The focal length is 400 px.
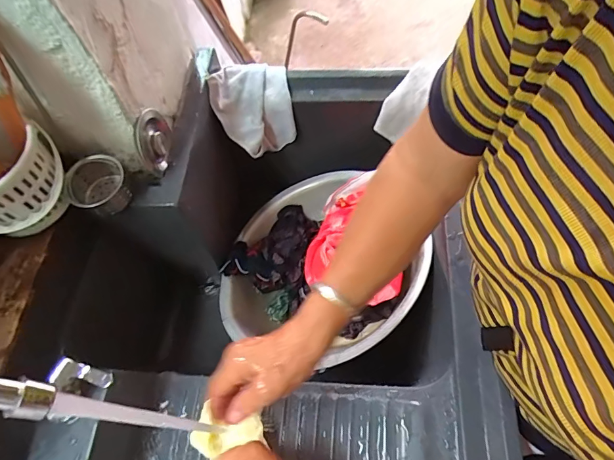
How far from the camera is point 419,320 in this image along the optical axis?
0.537 meters

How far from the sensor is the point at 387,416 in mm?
447

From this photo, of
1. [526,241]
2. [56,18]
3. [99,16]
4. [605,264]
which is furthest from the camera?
[99,16]

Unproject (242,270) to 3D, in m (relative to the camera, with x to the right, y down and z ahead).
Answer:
(-0.111, 0.074, 0.700)

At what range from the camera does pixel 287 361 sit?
0.359 meters

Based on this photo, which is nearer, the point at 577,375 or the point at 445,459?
the point at 577,375

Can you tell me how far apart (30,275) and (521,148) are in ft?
1.708

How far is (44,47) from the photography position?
419 millimetres

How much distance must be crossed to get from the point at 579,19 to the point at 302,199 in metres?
0.571

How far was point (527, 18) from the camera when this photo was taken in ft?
0.790

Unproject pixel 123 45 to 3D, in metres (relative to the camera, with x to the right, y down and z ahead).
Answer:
(-0.207, -0.206, 0.489)

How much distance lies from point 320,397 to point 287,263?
0.880ft

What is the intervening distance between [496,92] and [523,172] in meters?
0.059

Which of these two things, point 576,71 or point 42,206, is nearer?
point 576,71

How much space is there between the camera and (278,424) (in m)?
0.475

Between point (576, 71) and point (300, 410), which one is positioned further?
point (300, 410)

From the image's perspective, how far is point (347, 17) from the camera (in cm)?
186.5

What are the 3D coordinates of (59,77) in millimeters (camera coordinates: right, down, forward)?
(-260, -157, 453)

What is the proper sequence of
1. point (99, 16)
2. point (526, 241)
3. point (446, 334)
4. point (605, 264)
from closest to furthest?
point (605, 264) → point (526, 241) → point (99, 16) → point (446, 334)

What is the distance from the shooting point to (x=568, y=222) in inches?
9.32

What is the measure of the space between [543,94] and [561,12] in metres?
0.040

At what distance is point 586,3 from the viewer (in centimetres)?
21.2

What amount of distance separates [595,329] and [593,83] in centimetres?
13.3
